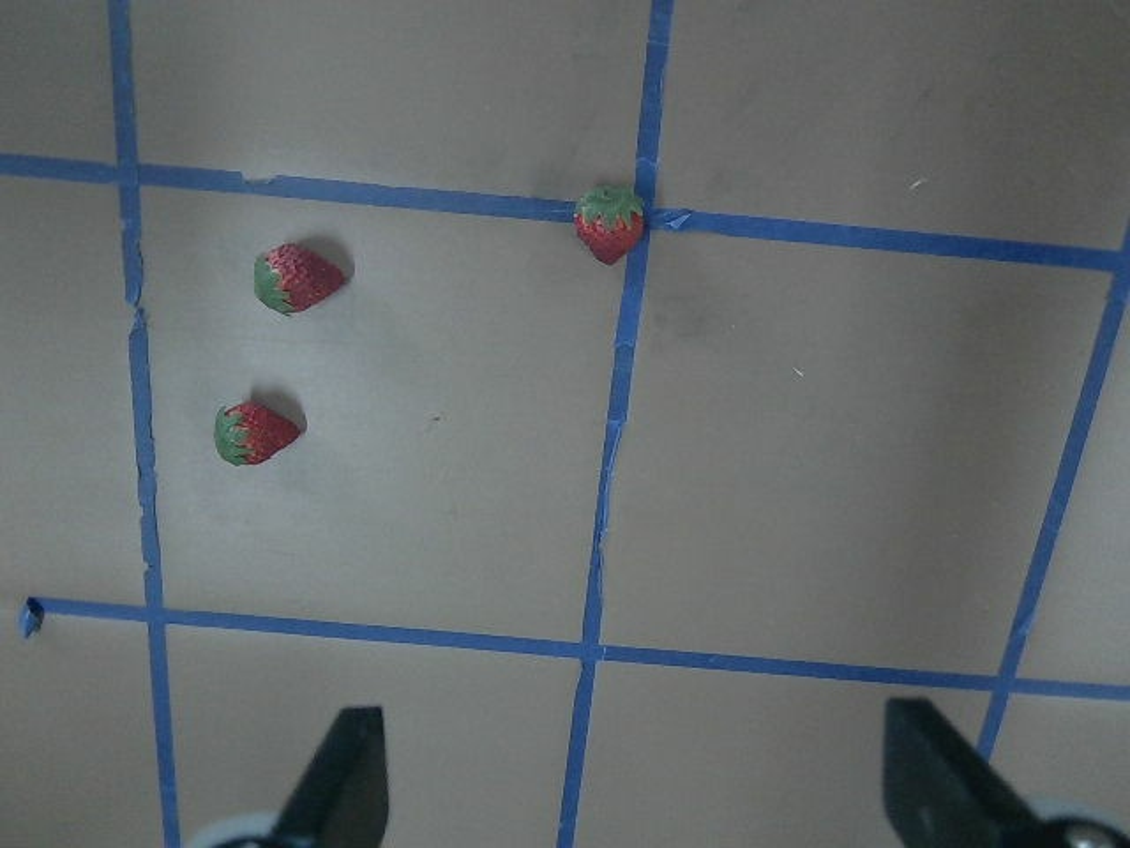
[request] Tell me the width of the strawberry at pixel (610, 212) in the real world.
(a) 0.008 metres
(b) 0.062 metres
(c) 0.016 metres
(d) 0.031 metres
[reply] d
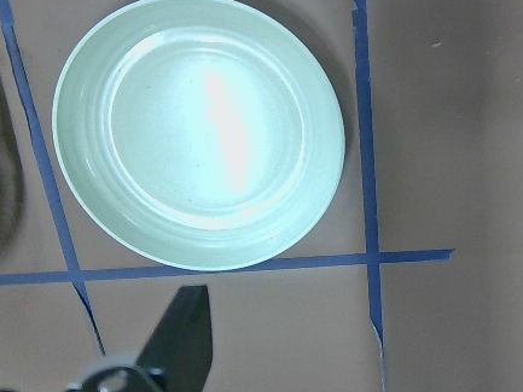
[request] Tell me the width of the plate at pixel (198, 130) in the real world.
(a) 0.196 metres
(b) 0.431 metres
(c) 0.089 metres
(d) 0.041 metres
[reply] a
